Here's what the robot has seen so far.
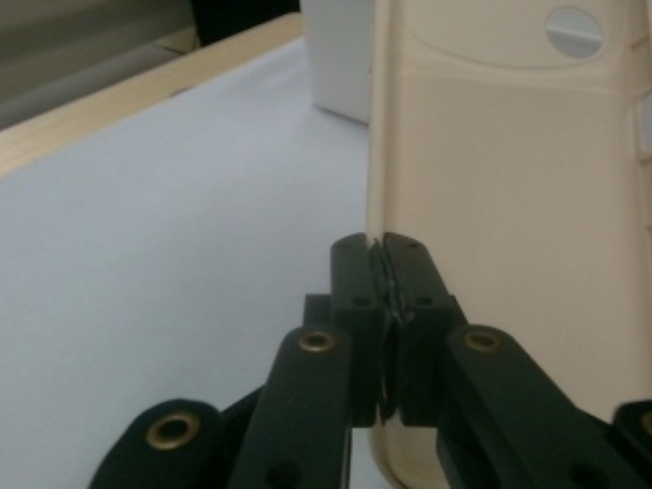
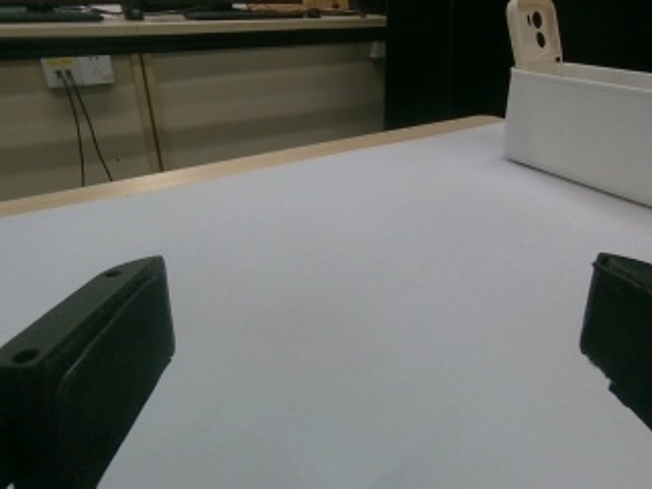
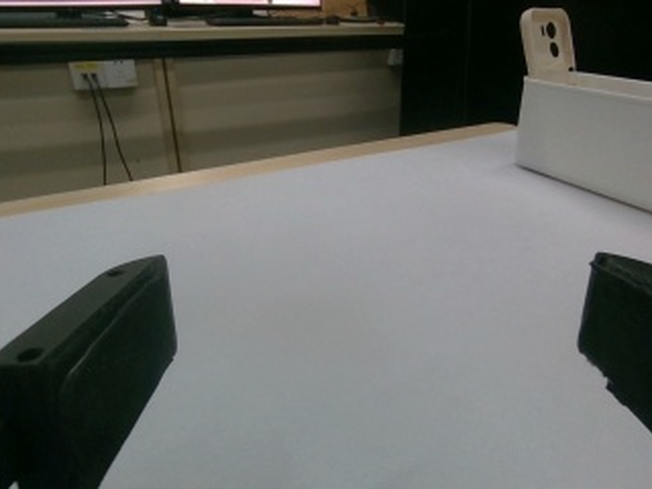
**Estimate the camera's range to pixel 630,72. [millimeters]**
~1005 millimeters

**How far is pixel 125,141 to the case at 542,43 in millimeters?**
~1272 millimeters

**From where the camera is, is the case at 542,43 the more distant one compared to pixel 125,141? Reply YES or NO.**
NO

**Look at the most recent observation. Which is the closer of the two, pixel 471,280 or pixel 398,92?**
pixel 471,280

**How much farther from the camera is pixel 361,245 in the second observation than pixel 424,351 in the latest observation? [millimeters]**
84 millimeters

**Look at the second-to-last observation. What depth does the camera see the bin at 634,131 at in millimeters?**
~365 millimeters

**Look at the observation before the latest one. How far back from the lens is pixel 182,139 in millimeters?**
~1501 millimeters

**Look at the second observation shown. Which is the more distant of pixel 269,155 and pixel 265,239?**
pixel 269,155

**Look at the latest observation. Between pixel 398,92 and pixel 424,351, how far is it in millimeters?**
~1816 millimeters

